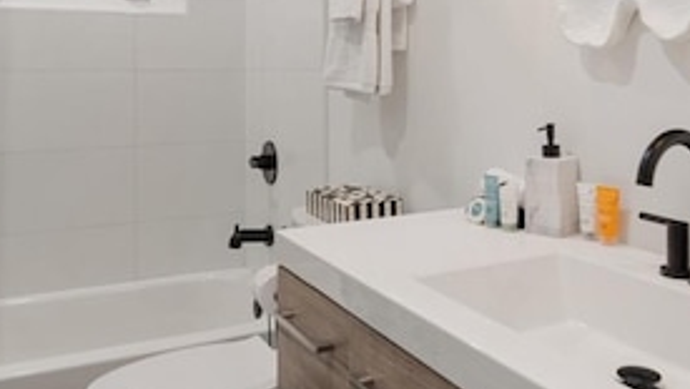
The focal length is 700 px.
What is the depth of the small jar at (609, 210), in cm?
127.6
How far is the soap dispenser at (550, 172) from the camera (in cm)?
133.1
